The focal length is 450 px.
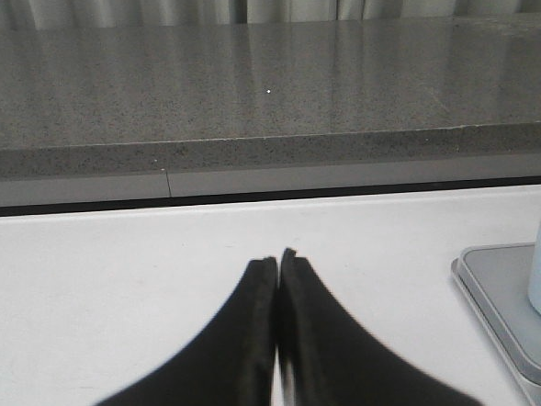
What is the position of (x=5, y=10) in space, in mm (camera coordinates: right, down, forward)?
(-617, -447, 1045)

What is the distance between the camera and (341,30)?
1.003 m

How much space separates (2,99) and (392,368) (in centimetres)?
76.1

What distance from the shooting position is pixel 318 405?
2.44 inches

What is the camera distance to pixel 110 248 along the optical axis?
1.745 ft

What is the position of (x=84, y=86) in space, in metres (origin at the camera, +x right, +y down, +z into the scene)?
(-0.296, -0.186, 0.721)

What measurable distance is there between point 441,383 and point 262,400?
27 millimetres

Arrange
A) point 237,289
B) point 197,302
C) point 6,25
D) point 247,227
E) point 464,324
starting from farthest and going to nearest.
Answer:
point 6,25 → point 247,227 → point 197,302 → point 464,324 → point 237,289

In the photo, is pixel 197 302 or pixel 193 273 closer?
pixel 197 302

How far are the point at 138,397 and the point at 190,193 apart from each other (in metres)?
0.545

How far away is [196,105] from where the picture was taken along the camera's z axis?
0.646m

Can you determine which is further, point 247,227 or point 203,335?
point 247,227

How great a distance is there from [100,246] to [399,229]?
35.5 centimetres

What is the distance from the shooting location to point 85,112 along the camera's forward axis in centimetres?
63.0

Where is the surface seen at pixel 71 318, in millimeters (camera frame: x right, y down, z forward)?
(-192, 111, 447)

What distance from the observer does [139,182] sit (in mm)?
584

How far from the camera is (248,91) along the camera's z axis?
2.256ft

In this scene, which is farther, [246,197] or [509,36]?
[509,36]

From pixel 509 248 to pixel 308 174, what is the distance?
249 millimetres

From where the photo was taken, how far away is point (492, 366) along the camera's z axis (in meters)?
0.386

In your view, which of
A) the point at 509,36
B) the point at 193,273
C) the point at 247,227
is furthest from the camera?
the point at 509,36

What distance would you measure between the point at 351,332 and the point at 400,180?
0.555 metres

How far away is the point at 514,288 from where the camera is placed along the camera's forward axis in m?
0.407
